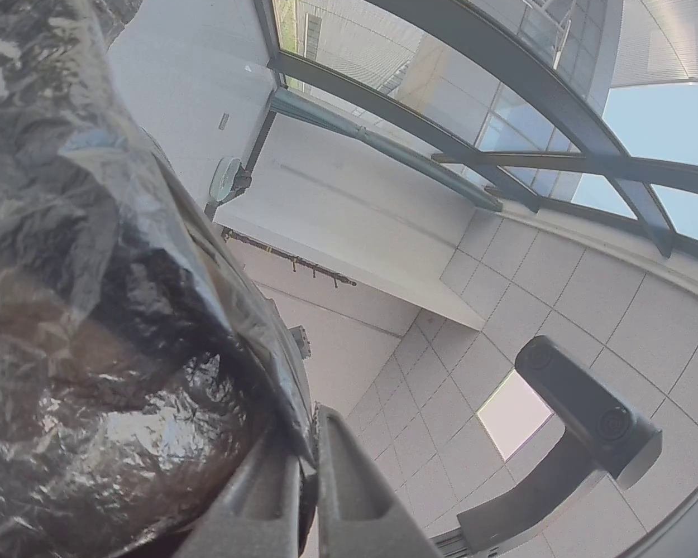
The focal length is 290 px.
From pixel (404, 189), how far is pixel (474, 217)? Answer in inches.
49.4 in
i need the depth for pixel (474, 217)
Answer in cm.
418.1 cm
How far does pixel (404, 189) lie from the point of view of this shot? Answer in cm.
374.9 cm
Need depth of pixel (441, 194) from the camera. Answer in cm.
392.4 cm
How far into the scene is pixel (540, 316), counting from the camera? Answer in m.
2.681 m
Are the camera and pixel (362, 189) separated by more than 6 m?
nope
